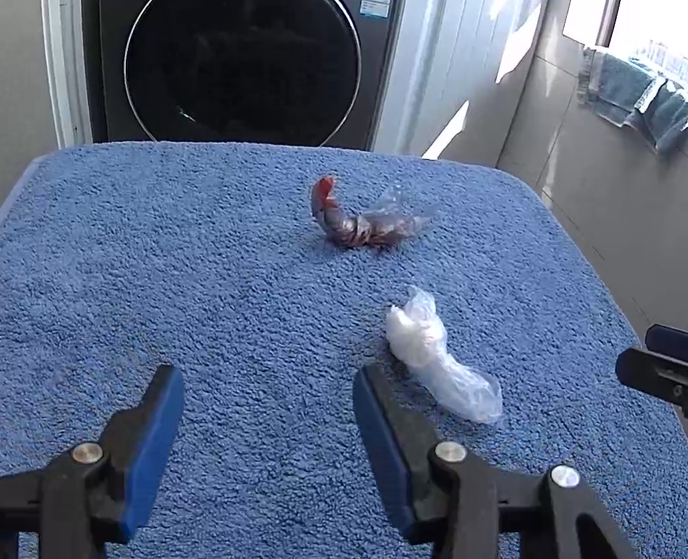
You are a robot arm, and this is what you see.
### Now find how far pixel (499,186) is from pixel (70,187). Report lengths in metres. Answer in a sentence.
In the real scene, pixel (70,187) and pixel (499,186) are separated by 0.468 metres, point to point.

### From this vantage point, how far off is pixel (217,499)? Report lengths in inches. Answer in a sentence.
The range from the camera to pixel (217,499) is 6.5 inches.

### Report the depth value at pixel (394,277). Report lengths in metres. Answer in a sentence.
Relative to the camera, pixel (394,277) sits at a depth of 0.309 metres.

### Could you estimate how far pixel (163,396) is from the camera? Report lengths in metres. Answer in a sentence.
Along the camera's viewing axis, pixel (163,396) is 0.092 metres out.

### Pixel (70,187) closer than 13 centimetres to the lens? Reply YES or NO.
NO

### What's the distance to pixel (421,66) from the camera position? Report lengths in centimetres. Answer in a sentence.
Pixel (421,66) has a depth from the camera of 84.4 centimetres.

